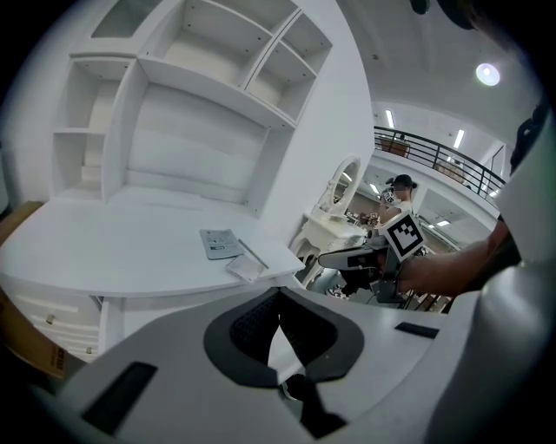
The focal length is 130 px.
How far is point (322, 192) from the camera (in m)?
1.369
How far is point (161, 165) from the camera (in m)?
0.492
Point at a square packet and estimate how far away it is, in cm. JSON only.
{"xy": [244, 268], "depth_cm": 33.2}
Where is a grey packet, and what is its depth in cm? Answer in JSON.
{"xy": [220, 243], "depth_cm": 39.4}
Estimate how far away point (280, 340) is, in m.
0.292
